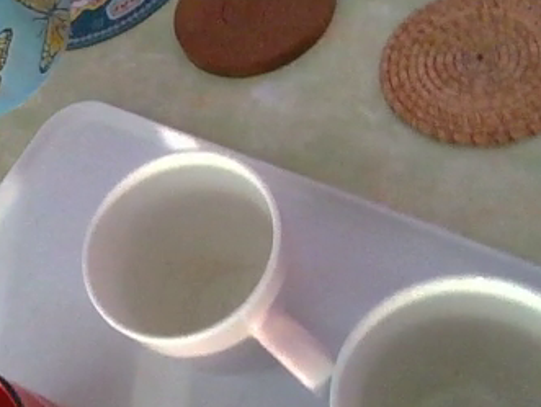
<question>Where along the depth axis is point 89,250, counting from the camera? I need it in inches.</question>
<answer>9.9 in.</answer>
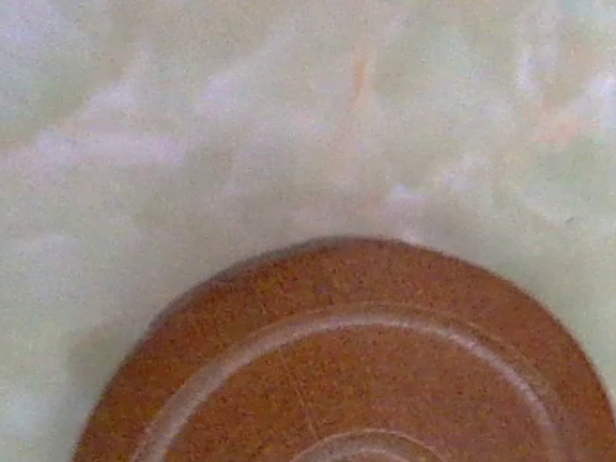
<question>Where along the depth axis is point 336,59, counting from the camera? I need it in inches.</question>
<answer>5.2 in.</answer>
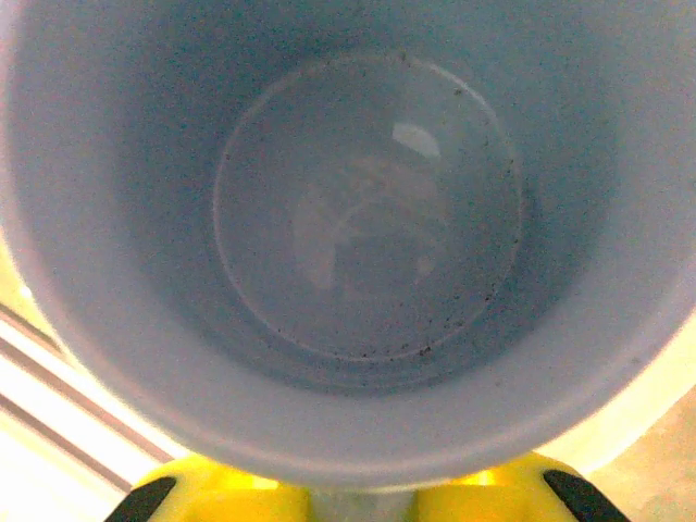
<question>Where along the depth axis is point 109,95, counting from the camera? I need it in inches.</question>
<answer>2.8 in.</answer>
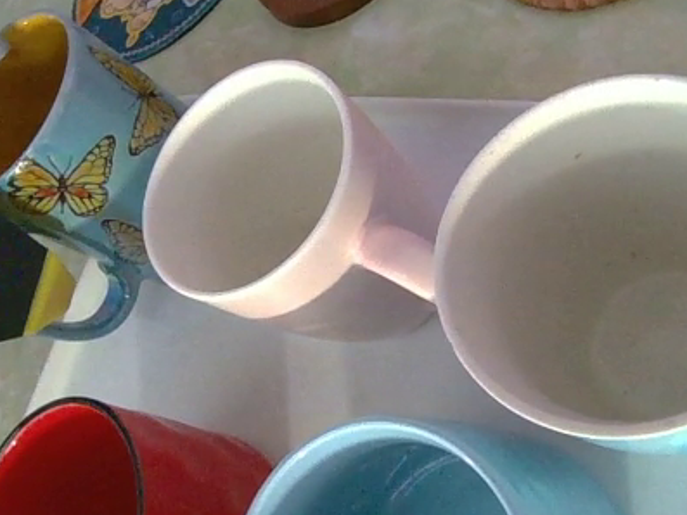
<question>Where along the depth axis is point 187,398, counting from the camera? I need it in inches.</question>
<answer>13.1 in.</answer>
